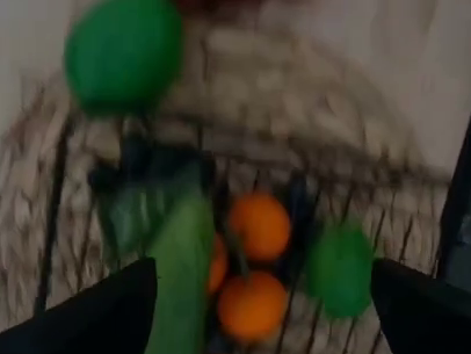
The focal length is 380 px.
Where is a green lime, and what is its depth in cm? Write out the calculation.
Position in the image: (341, 254)
Opposite edges: (339, 225), (339, 317)
Size in pixels = 317 - 225 = 92 px
Real size ≈ 6.3 cm
Distance = focal length * real size / size in pixels = 380 * 6.3 / 92 = 26.0 cm
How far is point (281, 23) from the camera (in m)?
0.29
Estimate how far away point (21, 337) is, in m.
0.06
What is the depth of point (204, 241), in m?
0.17
